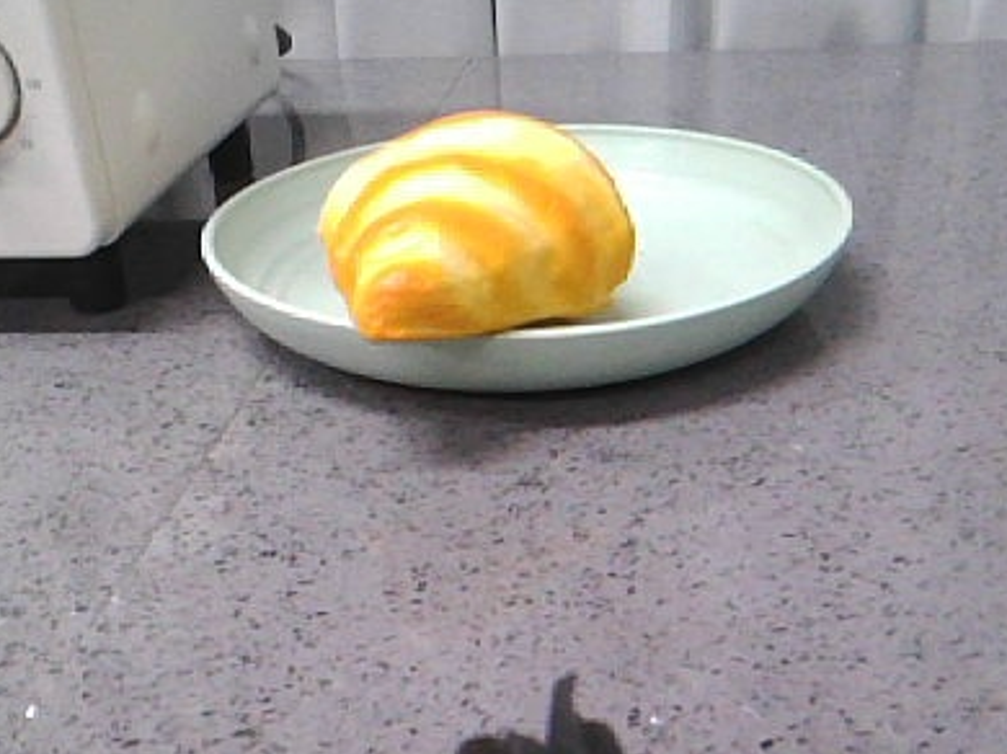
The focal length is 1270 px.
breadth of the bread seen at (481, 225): 77 millimeters
